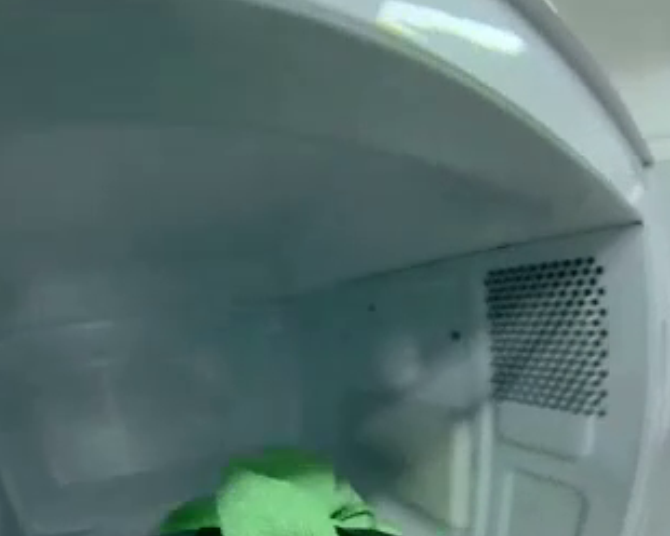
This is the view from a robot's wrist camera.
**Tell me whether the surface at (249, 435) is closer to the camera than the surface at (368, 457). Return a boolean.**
False

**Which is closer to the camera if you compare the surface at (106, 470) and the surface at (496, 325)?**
The surface at (496, 325).

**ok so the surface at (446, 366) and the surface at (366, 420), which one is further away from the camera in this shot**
The surface at (366, 420).

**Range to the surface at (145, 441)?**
21 cm.

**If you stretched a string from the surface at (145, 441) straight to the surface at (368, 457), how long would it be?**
18 cm.

